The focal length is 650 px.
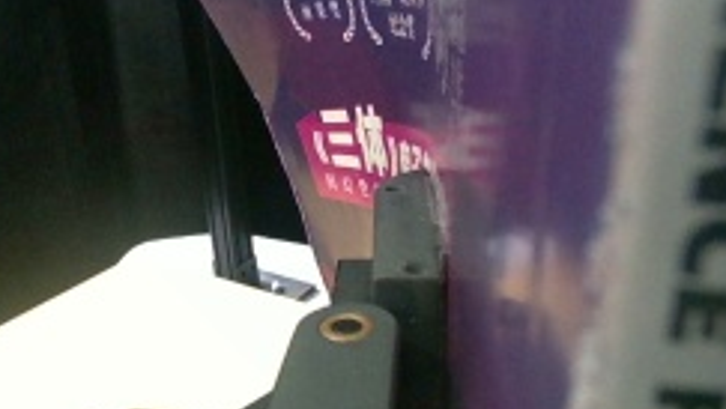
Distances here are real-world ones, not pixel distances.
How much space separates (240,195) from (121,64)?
418 millimetres

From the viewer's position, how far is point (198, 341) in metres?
0.574

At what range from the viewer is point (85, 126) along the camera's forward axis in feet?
4.733

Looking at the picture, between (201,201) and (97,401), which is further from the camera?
(201,201)

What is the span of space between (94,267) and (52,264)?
0.112 m

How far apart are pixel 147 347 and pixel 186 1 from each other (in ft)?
3.617

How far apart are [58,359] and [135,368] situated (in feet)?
0.242

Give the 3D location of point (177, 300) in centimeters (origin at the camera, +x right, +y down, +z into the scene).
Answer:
(-17.7, 9.1, 64.0)

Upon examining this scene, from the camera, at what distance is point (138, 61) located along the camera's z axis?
1.515m

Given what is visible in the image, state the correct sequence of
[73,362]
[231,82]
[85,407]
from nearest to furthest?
[85,407] → [73,362] → [231,82]

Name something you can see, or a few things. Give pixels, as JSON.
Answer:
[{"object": "book", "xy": [548, 108]}]

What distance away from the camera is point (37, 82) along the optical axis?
4.339ft

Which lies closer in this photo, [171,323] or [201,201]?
[171,323]

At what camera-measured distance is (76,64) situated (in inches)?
55.01

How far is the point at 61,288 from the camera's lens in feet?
4.775

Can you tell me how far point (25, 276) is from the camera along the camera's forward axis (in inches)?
54.08

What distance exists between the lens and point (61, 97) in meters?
1.377

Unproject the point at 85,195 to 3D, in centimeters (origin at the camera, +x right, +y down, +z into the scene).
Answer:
(-61.1, -2.1, 147.3)
